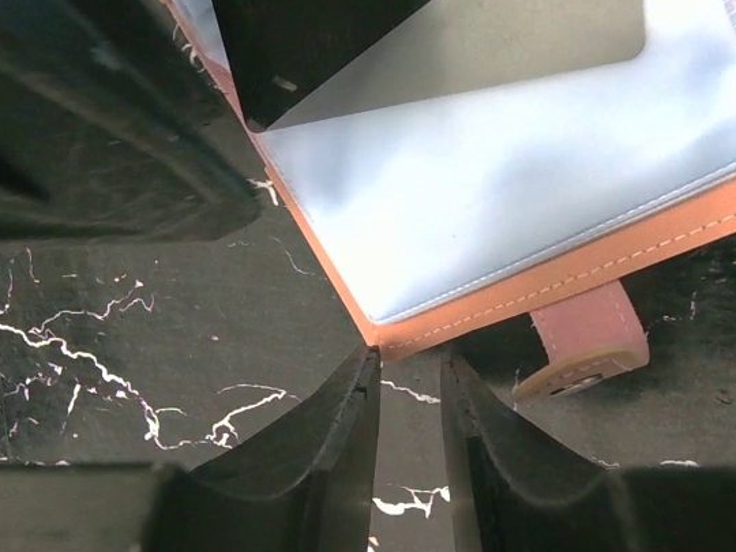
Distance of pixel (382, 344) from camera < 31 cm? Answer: Yes
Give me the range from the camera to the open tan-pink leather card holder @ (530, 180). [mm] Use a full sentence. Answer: From where the picture was taken, the open tan-pink leather card holder @ (530, 180) is about 115 mm away.
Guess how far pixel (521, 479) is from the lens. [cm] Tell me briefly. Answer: Looking through the camera, pixel (521, 479) is about 6.8 cm away.
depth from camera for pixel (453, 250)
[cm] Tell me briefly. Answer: Pixel (453, 250) appears at a camera distance of 12.9 cm.
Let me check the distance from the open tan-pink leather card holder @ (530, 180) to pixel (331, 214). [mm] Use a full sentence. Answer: The open tan-pink leather card holder @ (530, 180) and pixel (331, 214) are 46 mm apart.
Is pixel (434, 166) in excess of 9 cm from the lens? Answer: Yes
